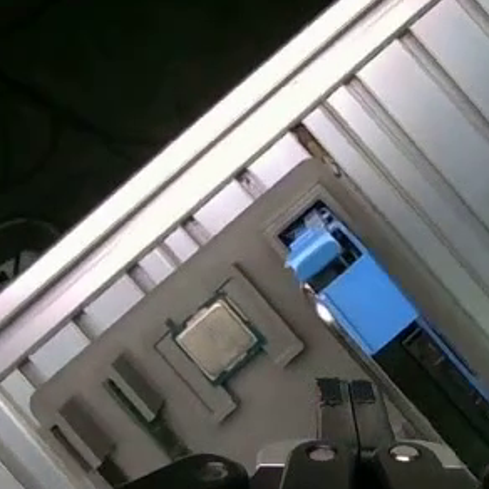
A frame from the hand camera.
Prompt: Tell me how far into the scene the processor chip sits, measured from the camera.
[1] 14 in [2] 21 in
Response: [1] 14 in

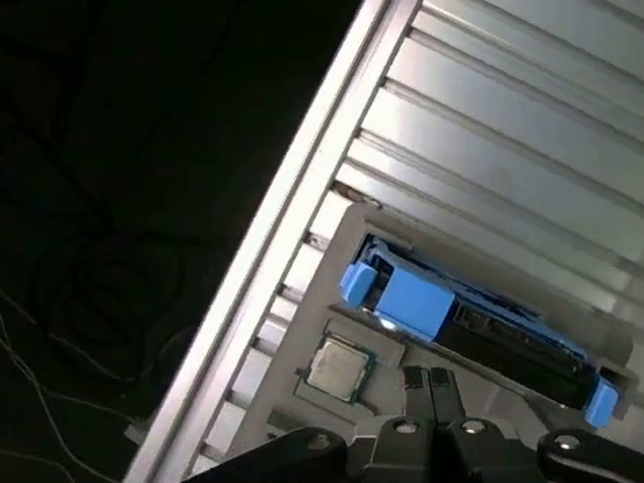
Prompt: Tell me how far into the scene the processor chip sits, measured from the camera.
[1] 3 in [2] 27 in [3] 7 in [4] 14 in
Response: [4] 14 in

